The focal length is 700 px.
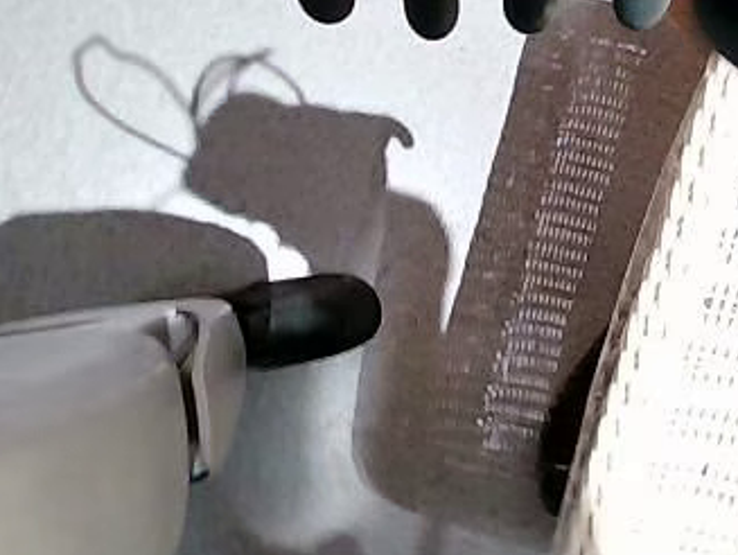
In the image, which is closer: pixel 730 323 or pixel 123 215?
pixel 730 323

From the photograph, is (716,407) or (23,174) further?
(23,174)

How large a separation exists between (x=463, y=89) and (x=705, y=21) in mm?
521

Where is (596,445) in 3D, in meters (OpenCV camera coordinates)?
(0.089, 0.065, 0.274)

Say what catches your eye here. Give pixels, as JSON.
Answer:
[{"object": "brown stand", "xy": [551, 242]}]

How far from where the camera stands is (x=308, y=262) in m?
0.573

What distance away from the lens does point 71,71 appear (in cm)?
54.8

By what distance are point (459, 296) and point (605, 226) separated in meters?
0.140

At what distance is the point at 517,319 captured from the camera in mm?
587

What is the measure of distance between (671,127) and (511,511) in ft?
1.160

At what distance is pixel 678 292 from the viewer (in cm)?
27.7

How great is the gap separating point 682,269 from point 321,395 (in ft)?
1.196

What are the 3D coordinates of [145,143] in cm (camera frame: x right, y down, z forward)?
(-17.0, -10.4, 55.7)

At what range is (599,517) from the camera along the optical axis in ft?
0.956

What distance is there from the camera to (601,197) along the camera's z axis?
1.914ft

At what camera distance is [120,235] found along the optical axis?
56.3 centimetres

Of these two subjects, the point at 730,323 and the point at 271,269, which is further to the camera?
the point at 271,269

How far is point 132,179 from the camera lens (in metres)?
0.559
